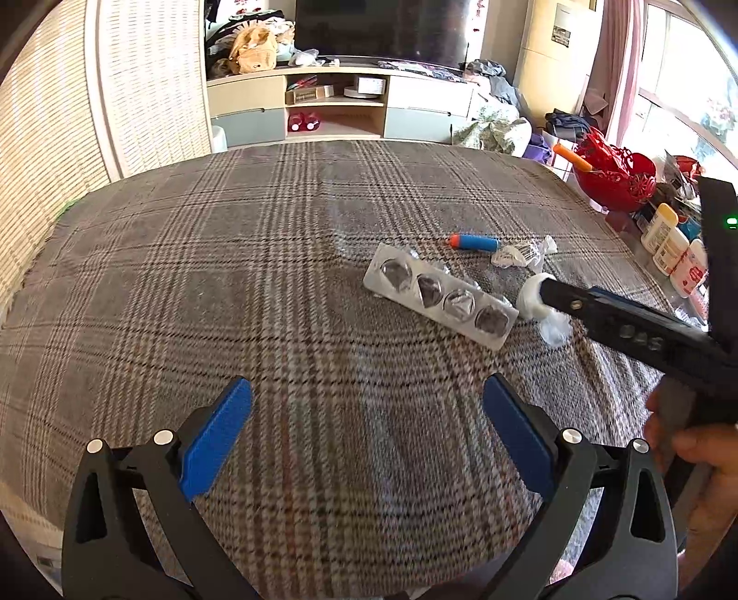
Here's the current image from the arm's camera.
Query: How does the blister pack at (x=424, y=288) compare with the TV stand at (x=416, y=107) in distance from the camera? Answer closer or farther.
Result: Closer.
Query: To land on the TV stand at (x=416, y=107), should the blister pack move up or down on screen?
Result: Up.
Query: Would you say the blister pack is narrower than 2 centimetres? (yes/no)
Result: No.
